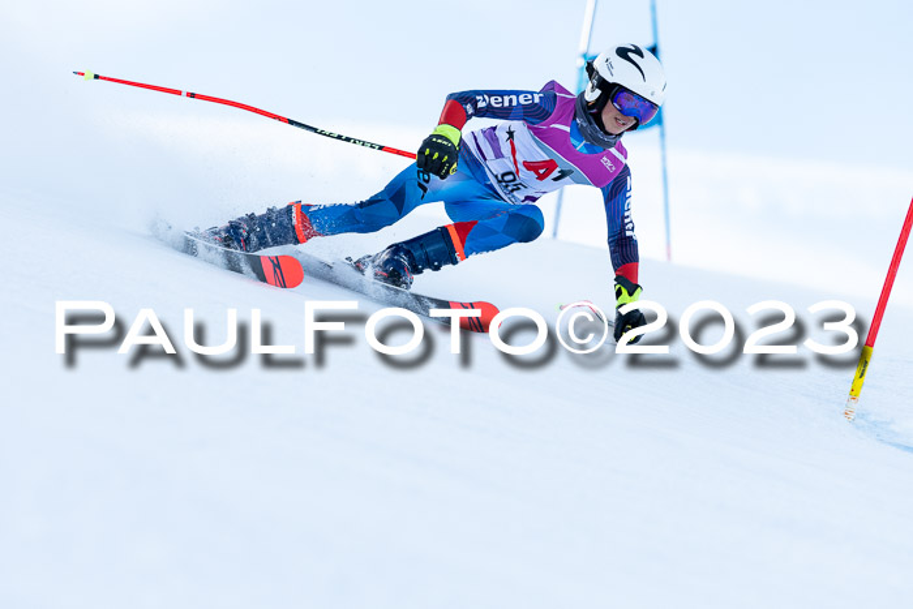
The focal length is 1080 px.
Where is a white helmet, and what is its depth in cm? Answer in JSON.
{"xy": [625, 76], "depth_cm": 346.9}
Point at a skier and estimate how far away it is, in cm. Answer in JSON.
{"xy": [497, 178], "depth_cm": 387.1}
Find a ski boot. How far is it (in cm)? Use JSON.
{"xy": [262, 230], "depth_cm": 384.8}
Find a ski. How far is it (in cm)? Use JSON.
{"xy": [394, 294], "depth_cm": 376.6}
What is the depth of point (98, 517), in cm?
179.4
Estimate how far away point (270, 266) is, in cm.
343.2
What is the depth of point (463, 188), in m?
3.918
